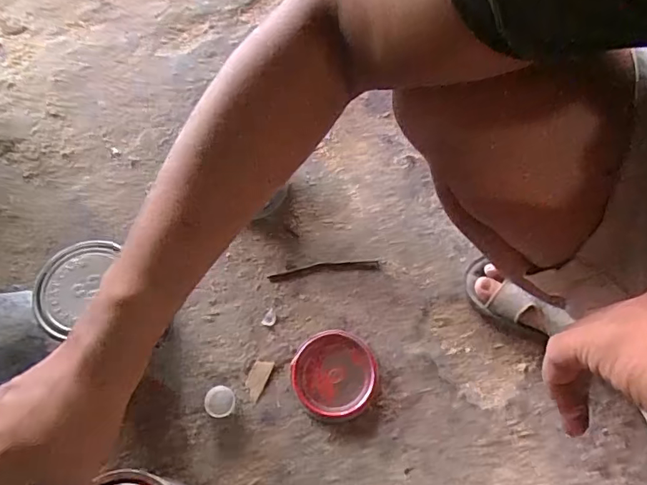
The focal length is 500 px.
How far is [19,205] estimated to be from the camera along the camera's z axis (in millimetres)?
694

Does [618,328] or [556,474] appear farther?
[556,474]

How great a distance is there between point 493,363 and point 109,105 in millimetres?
672

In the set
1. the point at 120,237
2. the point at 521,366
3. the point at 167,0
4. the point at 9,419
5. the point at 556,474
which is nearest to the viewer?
the point at 9,419

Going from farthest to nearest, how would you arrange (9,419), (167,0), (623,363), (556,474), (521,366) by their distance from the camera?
(167,0)
(521,366)
(556,474)
(9,419)
(623,363)

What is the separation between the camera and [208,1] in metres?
0.892

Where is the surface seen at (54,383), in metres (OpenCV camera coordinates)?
(-0.152, 0.080, 0.283)

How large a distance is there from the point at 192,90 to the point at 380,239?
0.385m

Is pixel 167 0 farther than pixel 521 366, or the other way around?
pixel 167 0

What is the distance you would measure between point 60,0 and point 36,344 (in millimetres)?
678

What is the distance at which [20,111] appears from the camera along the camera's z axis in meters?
0.767

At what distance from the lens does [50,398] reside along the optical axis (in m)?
0.279

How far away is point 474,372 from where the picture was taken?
0.611 m

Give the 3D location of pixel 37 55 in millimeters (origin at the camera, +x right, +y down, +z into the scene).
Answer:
(-478, -313, 835)

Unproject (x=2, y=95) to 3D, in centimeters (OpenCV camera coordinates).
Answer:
(-50.4, -23.1, 78.3)

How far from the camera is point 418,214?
696 millimetres

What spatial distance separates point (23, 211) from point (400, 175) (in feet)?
1.739

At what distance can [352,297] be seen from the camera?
0.641 meters

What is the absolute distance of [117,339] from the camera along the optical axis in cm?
29.4

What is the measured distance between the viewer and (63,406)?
28.0 cm

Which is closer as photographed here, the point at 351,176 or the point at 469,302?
the point at 469,302

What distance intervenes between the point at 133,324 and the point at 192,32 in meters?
0.707

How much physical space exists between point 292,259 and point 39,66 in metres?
0.549
